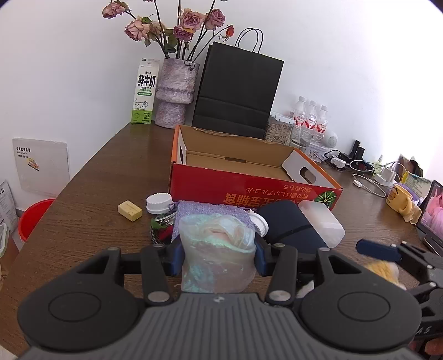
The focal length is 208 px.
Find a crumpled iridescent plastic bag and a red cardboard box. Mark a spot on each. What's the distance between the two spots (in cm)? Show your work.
Crumpled iridescent plastic bag: pixel (217, 249), depth: about 11.4 cm
Red cardboard box: pixel (249, 191), depth: about 32.7 cm
Difference across the image: about 5.5 cm
Depth difference = 32.7 - 11.4 = 21.3 cm
Distance = sqrt(difference across the image^2 + depth difference^2) = sqrt(5.5^2 + 21.3^2) = 22.0 cm
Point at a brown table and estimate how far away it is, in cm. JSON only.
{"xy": [97, 194], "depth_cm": 29.8}
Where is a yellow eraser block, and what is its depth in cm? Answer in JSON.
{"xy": [130, 211], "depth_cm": 26.8}
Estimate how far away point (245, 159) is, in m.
0.553
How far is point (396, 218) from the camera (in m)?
0.498
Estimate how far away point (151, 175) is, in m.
0.390
